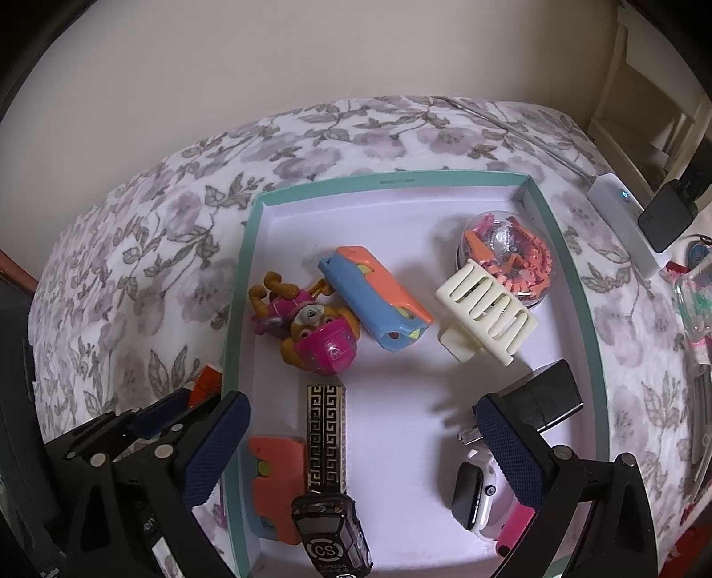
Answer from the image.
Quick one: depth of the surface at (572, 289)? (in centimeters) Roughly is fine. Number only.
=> 15
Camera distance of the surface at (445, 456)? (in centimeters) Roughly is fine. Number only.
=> 14
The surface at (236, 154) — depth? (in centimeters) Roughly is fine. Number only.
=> 28
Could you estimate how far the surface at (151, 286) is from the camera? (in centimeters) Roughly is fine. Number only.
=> 23
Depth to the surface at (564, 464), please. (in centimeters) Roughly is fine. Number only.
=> 5
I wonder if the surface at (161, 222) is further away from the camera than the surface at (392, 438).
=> Yes
